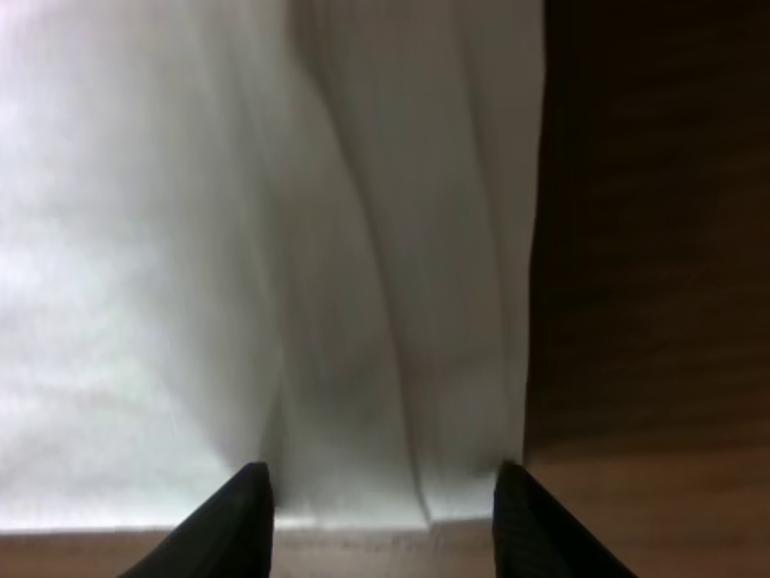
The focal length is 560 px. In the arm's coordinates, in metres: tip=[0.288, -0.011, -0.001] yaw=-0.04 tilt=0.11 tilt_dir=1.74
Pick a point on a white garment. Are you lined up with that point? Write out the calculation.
White garment: at (189, 194)
Spot straight below the gripper: (385, 458)
Error right in the image ≈ -0.033 m
Error up in the image ≈ 0.051 m
Image right, in the arm's axes = (cos(yaw), sin(yaw)) = (cos(-0.04), sin(-0.04)) = (0.999, -0.040)
Image up, in the arm's axes = (-sin(yaw), cos(yaw)) = (0.040, 0.999)
Move = error right × image right + error up × image up = -0.033 × (0.999, -0.040) + 0.051 × (0.040, 0.999) = (-0.031, 0.052) m
Goal = tip + move = (0.288, -0.011) + (-0.031, 0.052) = (0.257, 0.041) m
Length of the move = √((-0.031)² + 0.052²) = 0.061 m
Lined up (within 0.02 m)? 0.061 ≥ 0.02, so no
